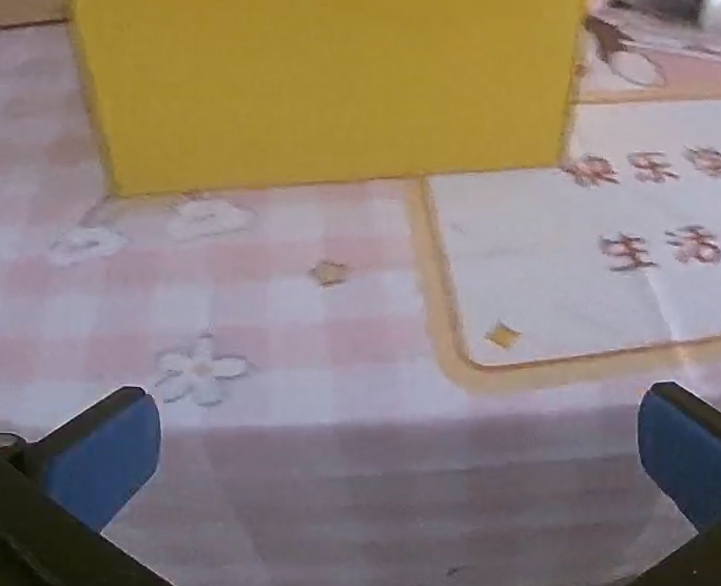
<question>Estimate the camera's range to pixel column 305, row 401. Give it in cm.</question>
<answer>It's roughly 31.3 centimeters from the lens.</answer>
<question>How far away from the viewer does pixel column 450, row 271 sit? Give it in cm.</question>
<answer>Estimated at 36.0 centimeters.</answer>
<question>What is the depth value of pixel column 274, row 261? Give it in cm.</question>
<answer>That's 36.6 centimeters.</answer>
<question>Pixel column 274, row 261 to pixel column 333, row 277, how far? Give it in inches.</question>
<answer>About 1.2 inches, straight-line.</answer>
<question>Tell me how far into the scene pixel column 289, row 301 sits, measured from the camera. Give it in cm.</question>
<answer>Around 34.9 centimeters.</answer>
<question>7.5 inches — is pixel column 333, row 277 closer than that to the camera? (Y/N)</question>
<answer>N.</answer>
